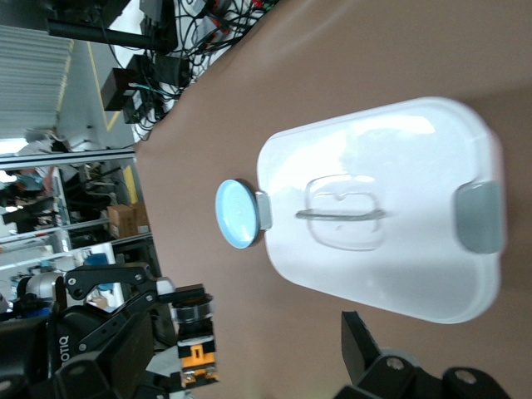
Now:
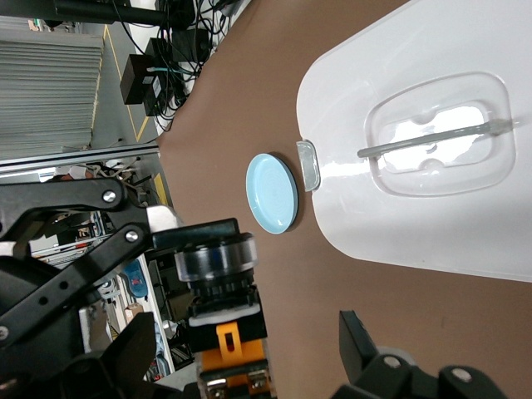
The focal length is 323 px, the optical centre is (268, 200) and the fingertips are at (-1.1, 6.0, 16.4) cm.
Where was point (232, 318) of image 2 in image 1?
[199, 342]
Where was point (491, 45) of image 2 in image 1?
[377, 162]
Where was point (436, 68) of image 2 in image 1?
[348, 167]
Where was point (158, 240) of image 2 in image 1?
[162, 299]
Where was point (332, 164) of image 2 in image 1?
[280, 213]
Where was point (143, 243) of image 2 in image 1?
[154, 301]
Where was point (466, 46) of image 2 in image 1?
[364, 159]
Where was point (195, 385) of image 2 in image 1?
[178, 373]
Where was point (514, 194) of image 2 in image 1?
[385, 256]
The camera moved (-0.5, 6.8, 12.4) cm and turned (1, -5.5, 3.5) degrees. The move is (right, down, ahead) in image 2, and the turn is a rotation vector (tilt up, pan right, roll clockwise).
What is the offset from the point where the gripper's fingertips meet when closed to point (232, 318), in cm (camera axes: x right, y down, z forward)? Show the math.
In image 1: (199, 342)
Lens distortion: small, but the parallax is too slight for a reliable depth
Depth by eye ≈ 13.5 cm
Right of the camera = (x - centre x) × depth / focal length = (232 - 268) × 13.5 / 323 = -1.5 cm
Down from the camera = (y - centre y) × depth / focal length = (318 - 200) × 13.5 / 323 = 4.9 cm
From the fingertips = (right, down, depth) - fingertips = (-1.5, 4.9, 13.5) - (-1.1, 6.0, 16.4) = (-0.4, -1.1, -2.9) cm
If I closed now, would that point be between the fingertips? maybe
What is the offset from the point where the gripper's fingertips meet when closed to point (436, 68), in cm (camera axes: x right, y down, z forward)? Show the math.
In image 1: (348, 167)
Lens distortion: small
Without the rotation = (348, 167) rotated by (-1, 5.5, -3.5) degrees = (380, 166)
Parallax in y = 166 - 68 = 98 px
Pixels from centre = 166 - 200 = -34 px
Depth = (focal length × move down - pixels from centre × move ahead) / parallax = (323 × 6.8 - (-34) × 12.4) / 98 = (2196.4 - (-421.6)) / 98 = 2618 / 98 = 26.7 cm
Right of the camera ≈ 14.1 cm
Down from the camera ≈ -11.1 cm
From the fingertips = (right, down, depth) - fingertips = (14.1, -11.1, 26.7) - (-1.1, 6.0, 16.4) = (15.2, -17.1, 10.3) cm
If I closed now, would that point be between the fingertips? no
